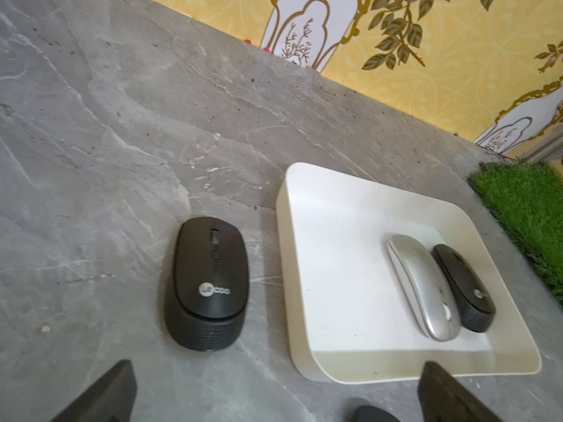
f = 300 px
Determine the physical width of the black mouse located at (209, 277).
About 55 mm
